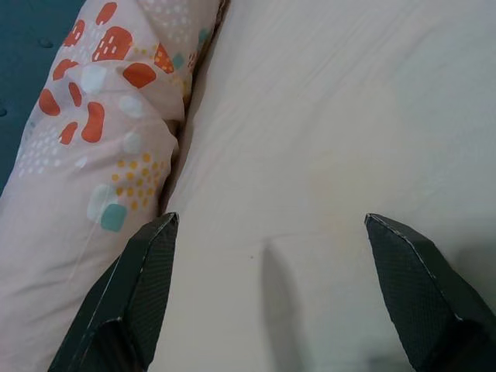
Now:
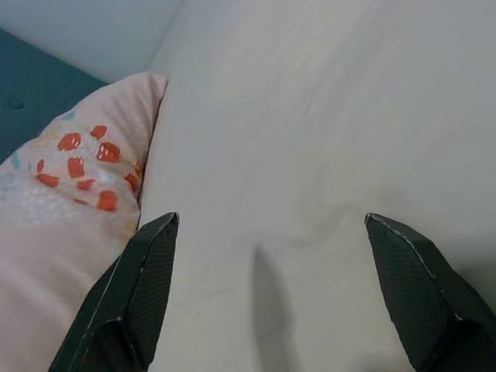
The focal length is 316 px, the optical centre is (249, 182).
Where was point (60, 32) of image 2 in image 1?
out of view
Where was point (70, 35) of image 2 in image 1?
out of view
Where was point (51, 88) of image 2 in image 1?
hidden
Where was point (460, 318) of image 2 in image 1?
on the gripper
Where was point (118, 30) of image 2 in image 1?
out of view
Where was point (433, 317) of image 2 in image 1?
on the gripper
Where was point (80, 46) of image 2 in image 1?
out of view
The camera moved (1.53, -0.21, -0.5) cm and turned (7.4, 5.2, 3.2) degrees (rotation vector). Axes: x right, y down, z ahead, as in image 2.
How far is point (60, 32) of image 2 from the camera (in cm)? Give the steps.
Match in image 1: out of view, so can't triangulate
Depth by eye ≈ 89.2 cm
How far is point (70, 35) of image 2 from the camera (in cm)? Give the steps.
Match in image 1: out of view, so can't triangulate
Depth by eye ≈ 89.4 cm
